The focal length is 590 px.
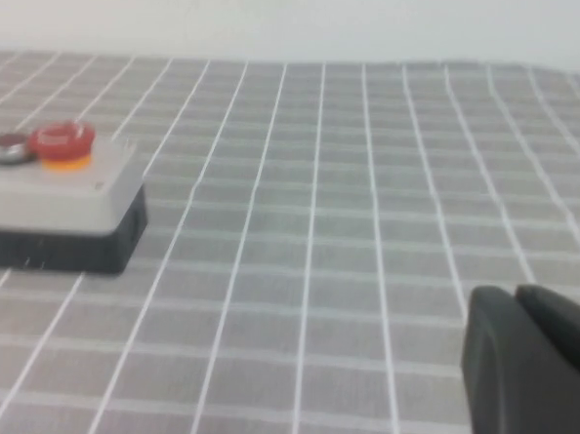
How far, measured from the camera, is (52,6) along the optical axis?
2.352ft

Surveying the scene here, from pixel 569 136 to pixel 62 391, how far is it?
1.595ft

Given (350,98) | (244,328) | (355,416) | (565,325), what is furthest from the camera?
(350,98)

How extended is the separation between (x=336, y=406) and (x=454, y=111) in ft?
1.316

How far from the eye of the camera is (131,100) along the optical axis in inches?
24.37

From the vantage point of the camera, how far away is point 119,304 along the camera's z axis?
352 millimetres

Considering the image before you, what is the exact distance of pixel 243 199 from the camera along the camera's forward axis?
456 millimetres

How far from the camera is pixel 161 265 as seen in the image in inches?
15.11

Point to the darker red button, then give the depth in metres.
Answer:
[9, 148], 0.346 metres

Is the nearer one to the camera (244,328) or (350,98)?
(244,328)

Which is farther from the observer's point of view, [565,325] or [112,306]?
[112,306]

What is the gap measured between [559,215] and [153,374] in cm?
31.3

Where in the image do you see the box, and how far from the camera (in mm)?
(62, 197), 336 mm

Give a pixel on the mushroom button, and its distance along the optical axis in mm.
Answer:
(63, 141), 342 mm

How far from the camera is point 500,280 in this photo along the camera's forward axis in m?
0.377

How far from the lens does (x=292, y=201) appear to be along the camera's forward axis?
0.456 m

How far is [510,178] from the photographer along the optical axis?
0.489 meters

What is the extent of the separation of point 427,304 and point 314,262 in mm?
77

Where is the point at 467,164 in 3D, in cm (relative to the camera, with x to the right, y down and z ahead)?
(15.2, -4.5, 51.0)

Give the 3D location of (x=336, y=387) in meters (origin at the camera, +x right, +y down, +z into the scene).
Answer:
(0.024, 0.087, 0.302)
